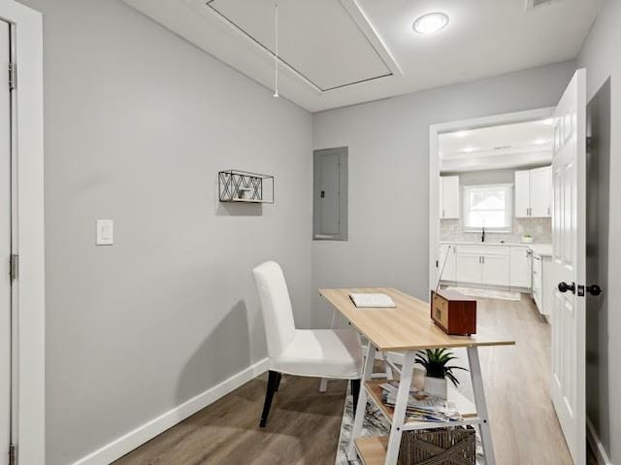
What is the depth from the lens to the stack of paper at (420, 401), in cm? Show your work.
Opposite edges: (380, 387), (461, 416)
Actual size across the line of sight ≈ 38.6 cm
Size in the image = √((461 − 380)² + (416 − 387)²) = 86 px
Focal length ≈ 350 px
Depth = focal length × actual size ÷ size in the image = 350 × 38.6 ÷ 86 = 157.1 cm
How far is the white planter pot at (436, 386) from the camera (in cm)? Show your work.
Opposite edges: (424, 388), (447, 388)
Actual size across the line of sight ≈ 11.0 cm
Size in the image = 447 − 424 = 23 px
Depth = focal length × actual size ÷ size in the image = 350 × 11.0 ÷ 23 = 167.4 cm
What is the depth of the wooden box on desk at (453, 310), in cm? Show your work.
Opposite edges: (430, 312), (477, 312)
Actual size across the line of sight ≈ 20.1 cm
Size in the image = 477 − 430 = 47 px
Depth = focal length × actual size ÷ size in the image = 350 × 20.1 ÷ 47 = 149.7 cm
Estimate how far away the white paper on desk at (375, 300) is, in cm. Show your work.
Opposite edges: (350, 299), (393, 300)
Actual size across the line of sight ≈ 25.7 cm
Size in the image = √((393 − 350)² + (300 − 299)²) = 43 px
Depth = focal length × actual size ÷ size in the image = 350 × 25.7 ÷ 43 = 209.2 cm
